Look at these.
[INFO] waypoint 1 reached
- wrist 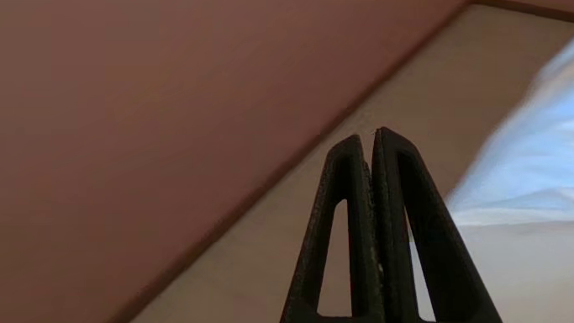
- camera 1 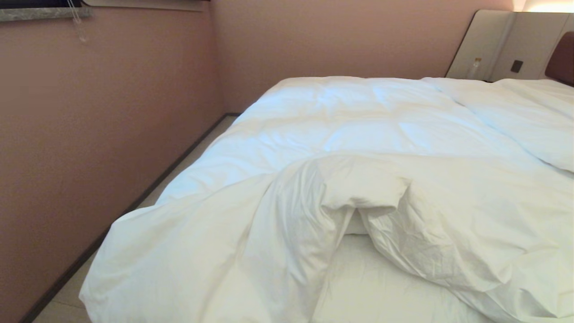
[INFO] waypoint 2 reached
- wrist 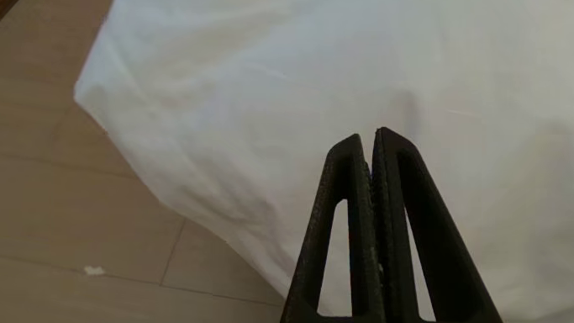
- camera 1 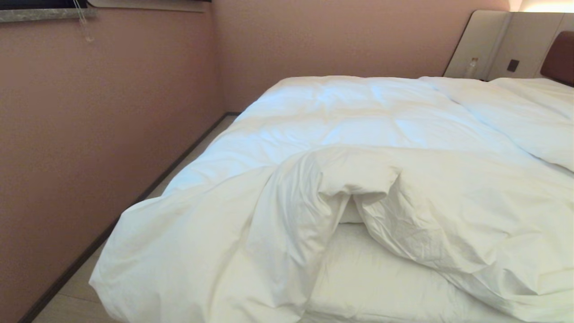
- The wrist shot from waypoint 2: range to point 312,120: 0.3 meters
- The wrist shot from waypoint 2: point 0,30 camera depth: 1.2 meters
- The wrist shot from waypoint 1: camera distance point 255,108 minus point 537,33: -0.9 meters
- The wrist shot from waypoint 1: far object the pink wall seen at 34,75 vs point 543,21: point 543,21
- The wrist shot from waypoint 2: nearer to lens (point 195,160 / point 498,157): point 498,157
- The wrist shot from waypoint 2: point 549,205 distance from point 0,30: 1.2 meters
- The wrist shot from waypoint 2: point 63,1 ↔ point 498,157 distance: 1.2 meters
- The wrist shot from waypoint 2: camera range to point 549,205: 0.3 meters
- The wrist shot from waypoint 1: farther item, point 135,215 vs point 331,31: point 331,31
